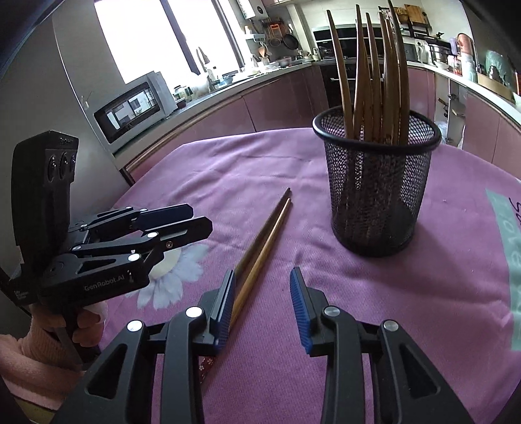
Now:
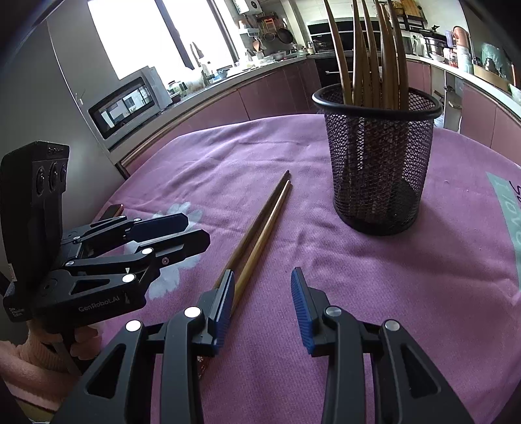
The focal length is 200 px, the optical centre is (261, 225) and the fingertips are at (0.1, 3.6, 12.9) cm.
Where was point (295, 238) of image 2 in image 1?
[293, 258]
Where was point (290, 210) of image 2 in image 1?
[289, 229]
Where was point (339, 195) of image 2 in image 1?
[336, 218]
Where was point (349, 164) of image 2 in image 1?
[346, 188]
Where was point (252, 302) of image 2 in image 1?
[250, 317]
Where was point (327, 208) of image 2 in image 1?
[324, 229]
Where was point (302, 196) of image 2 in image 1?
[301, 216]
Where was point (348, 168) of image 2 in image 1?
[346, 193]
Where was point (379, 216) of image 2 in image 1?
[374, 239]
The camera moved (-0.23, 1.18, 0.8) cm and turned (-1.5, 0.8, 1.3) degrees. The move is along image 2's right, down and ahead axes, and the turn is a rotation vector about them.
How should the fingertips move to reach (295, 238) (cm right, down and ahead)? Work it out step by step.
In image 1: (293, 258)
Lens distortion: small
Corrected for the turn = (293, 258) rotated by (1.5, -0.8, -1.3) degrees = (291, 252)
Parallax in y = 252 − 238 = 14 px
Pixels from centre = 252 − 225 = 27 px
Depth = (focal length × move down − pixels from centre × move ahead) ÷ parallax = (200 × 1.18 − 27 × 0.8) ÷ 14 = (236 − 21.6) ÷ 14 = 214.4 ÷ 14 = 15.3 cm
Right of the camera = (x − centre x) × depth ÷ focal length = (295 − 261) × 15.3 ÷ 200 = 2.6 cm
Down from the camera = (y − centre y) × depth ÷ focal length = (238 − 225) × 15.3 ÷ 200 = 1.0 cm
From the fingertips = (right, down, depth) − fingertips = (2.6, 1.0, 15.3) − (0.1, 3.6, 12.9) = (2.5, -2.6, 2.4) cm
Between the fingers? no
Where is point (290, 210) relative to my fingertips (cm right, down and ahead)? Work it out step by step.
In image 1: (289, 229)
Lens distortion: small
Corrected for the turn = (289, 229) rotated by (1.5, -0.8, -1.3) degrees = (286, 223)
Parallax in y = 223 − 210 = 13 px
Pixels from centre = 223 − 225 = -2 px
Depth = (focal length × move down − pixels from centre × move ahead) ÷ parallax = (200 × 1.18 − (-2) × 0.8) ÷ 13 = (236 − (-1.6)) ÷ 13 = 237.6 ÷ 13 = 18.3 cm
Right of the camera = (x − centre x) × depth ÷ focal length = (290 − 261) × 18.3 ÷ 200 = 2.7 cm
Down from the camera = (y − centre y) × depth ÷ focal length = (210 − 225) × 18.3 ÷ 200 = -1.4 cm
From the fingertips = (right, down, depth) − fingertips = (2.7, -1.4, 18.3) − (0.1, 3.6, 12.9) = (2.6, -5.0, 5.4) cm
Between the fingers? no
